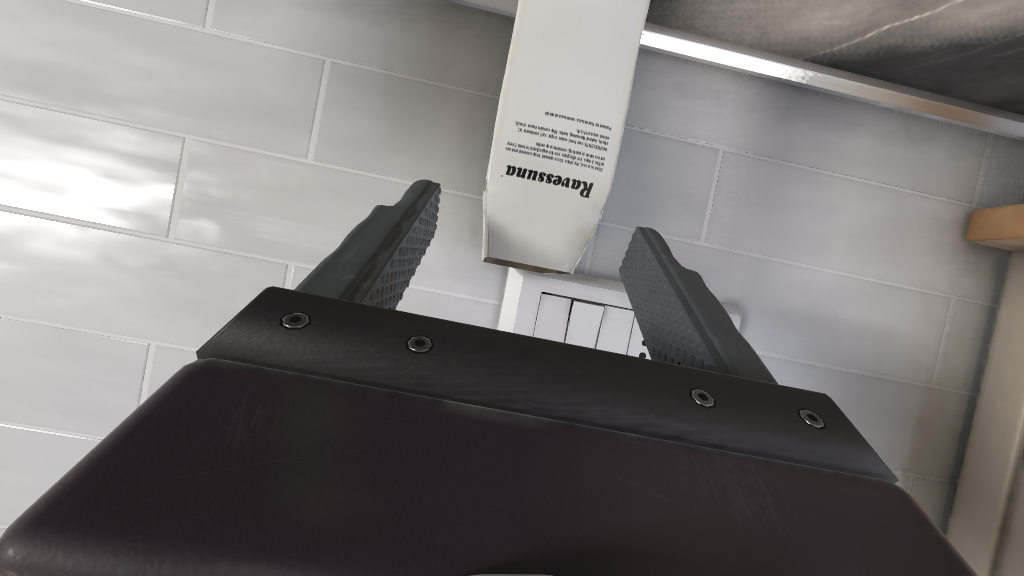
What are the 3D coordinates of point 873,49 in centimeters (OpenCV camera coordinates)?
(24.5, -16.2, 27.8)

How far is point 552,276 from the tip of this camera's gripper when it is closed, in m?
0.123

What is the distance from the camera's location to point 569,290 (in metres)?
0.304

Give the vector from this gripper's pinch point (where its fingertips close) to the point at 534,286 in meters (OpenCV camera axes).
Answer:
(0.007, 0.025, 0.118)

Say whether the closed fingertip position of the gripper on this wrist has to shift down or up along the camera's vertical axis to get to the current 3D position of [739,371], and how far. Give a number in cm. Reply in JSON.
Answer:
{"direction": "down", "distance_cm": 4.7}

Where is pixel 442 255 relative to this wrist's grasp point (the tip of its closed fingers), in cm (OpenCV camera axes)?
(-6.2, 0.2, 12.2)

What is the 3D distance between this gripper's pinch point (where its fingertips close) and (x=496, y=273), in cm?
12.8

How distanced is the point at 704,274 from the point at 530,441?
303 millimetres

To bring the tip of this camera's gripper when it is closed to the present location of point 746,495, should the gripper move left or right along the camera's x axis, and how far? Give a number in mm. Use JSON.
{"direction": "right", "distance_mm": 22}

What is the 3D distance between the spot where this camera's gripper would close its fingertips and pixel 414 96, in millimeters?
182

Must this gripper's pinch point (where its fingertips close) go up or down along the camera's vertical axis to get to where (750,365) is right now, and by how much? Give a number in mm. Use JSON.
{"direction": "down", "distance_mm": 46}

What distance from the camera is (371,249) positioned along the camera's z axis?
0.373ft

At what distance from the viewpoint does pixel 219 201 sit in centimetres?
29.4

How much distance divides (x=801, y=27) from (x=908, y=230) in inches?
7.38

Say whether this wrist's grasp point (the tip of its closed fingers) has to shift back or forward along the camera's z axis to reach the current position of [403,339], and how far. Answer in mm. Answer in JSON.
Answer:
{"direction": "back", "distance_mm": 114}

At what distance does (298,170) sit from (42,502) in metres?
0.299

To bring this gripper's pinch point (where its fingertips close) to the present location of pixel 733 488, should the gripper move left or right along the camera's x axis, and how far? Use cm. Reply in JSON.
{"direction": "right", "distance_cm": 2.1}

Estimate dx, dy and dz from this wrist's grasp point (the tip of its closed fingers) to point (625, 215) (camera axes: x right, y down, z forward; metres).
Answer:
(0.077, -0.029, 0.130)

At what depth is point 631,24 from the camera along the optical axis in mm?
170

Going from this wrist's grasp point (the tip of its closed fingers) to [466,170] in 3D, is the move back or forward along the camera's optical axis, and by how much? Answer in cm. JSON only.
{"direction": "forward", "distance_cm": 12.1}
